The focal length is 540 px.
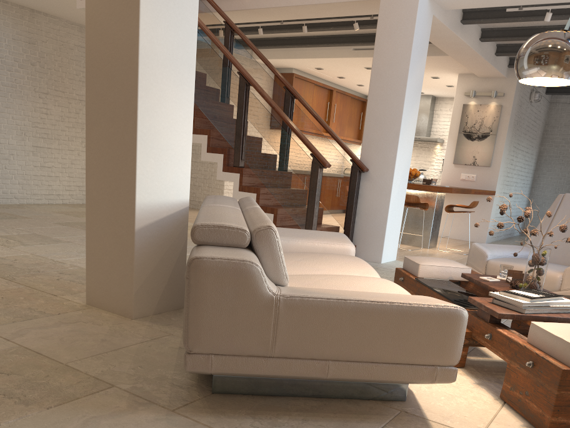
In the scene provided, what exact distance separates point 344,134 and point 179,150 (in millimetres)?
10179

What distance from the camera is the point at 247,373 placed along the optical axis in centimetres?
204

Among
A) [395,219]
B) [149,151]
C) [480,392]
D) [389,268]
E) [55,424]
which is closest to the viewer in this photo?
[55,424]

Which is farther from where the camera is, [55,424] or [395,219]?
[395,219]

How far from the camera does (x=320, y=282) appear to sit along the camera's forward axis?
9.20 feet

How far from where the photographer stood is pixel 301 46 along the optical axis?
9.67m

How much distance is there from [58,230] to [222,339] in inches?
201

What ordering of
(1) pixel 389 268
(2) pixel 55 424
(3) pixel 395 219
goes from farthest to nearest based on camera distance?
(3) pixel 395 219, (1) pixel 389 268, (2) pixel 55 424

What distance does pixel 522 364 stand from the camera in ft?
7.85

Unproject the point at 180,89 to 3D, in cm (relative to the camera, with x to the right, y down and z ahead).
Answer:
(-62, -72, 342)

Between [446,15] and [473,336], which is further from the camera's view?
[446,15]

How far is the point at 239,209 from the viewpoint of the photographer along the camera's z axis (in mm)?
3157

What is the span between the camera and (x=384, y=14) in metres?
6.36

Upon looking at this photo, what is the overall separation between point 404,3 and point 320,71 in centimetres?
508

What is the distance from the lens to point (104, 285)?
3.39m

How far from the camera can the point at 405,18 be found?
6228mm

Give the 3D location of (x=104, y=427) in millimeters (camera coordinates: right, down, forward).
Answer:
(-664, 775, 1897)

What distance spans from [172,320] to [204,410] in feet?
4.19

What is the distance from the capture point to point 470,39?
7.74 metres

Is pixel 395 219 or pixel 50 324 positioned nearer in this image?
pixel 50 324

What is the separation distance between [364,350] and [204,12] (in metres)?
6.53

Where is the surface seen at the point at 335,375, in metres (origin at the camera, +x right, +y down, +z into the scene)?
(0.20, 0.63, 2.07)

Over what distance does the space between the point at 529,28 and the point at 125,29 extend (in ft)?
20.5
